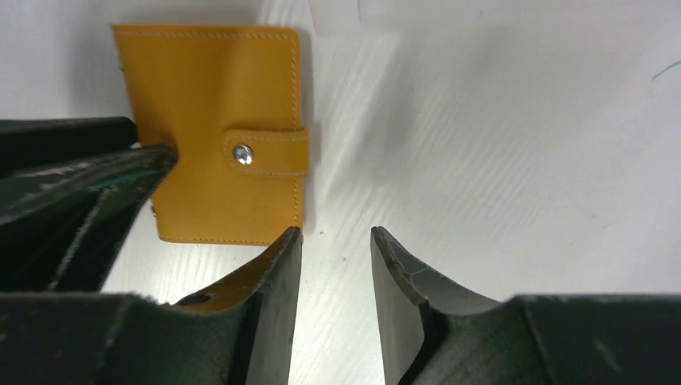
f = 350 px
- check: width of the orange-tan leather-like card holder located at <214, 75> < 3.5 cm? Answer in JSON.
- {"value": false}
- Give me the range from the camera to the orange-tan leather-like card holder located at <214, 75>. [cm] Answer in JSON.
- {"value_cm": 15}
